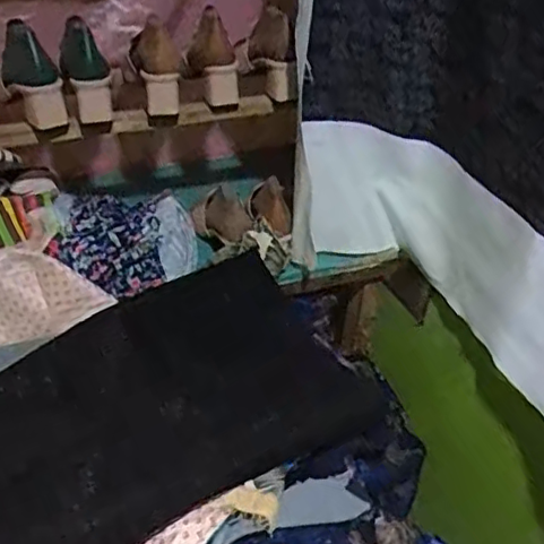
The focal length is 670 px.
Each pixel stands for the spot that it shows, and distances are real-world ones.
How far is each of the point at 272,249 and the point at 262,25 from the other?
336 mm

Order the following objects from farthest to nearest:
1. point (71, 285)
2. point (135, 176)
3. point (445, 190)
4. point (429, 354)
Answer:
point (135, 176) > point (429, 354) > point (445, 190) > point (71, 285)

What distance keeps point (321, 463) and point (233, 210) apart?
45.9cm

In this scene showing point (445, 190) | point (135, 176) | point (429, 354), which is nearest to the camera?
point (445, 190)

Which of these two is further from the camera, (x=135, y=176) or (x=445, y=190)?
(x=135, y=176)

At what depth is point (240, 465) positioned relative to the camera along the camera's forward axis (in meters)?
0.778

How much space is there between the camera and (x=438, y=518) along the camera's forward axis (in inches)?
49.88

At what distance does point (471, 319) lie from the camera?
102.6 centimetres

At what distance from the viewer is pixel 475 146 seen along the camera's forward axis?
94.3cm

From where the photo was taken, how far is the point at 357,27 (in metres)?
0.946

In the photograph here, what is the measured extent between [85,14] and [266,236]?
1.629ft

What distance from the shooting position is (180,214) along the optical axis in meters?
0.998

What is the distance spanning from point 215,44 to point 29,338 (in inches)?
19.50

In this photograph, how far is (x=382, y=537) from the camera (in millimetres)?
838

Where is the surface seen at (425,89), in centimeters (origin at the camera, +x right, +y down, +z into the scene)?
(22.9, -27.1, 100.8)

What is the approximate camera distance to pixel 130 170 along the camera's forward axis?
1.302m

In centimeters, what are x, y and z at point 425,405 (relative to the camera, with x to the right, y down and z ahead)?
(28.1, 24.4, 122.7)

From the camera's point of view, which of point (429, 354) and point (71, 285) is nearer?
point (71, 285)

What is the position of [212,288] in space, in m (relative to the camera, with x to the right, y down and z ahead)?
(-0.087, 0.025, 0.980)

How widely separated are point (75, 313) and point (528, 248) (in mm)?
605

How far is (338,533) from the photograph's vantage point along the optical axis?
0.763 metres

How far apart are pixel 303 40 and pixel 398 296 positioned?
19.16 inches
